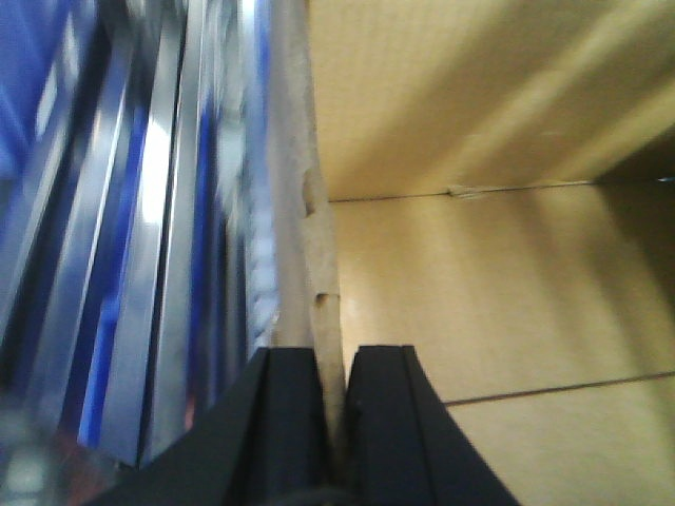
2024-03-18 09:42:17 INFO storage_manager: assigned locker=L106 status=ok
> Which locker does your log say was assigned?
The assigned locker is L106.
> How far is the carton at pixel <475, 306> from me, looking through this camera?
It's roughly 32.3 cm from the lens.
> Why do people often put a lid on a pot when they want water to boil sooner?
A lid traps heat and steam, so the water warms up faster.
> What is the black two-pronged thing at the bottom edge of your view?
your gripper's fingers
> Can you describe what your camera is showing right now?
A blurry close-up shows a brown cardboard edge and panels beside blue and silver streaked surfaces, with my black gripper at the bottom.
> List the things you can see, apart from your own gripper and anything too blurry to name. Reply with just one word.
Cardboard
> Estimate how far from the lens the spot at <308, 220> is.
I'd estimate 10.1 cm.
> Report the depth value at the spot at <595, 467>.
Roughly 28.5 cm.
